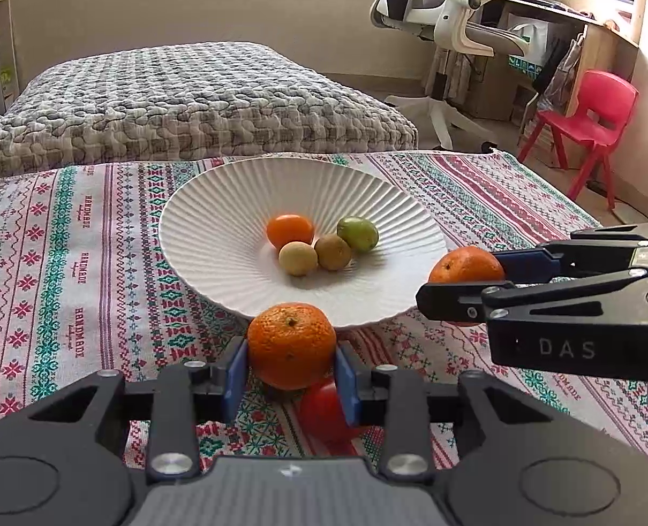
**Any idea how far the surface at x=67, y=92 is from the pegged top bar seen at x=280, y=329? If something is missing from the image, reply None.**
None

**Do you see a red fruit anywhere?**
Yes.

**is there a white ribbed bowl here**
Yes.

**Estimate depth: the quilted ottoman seen at x=196, y=104. If something is missing from the image, reply None.**
16.6 inches.

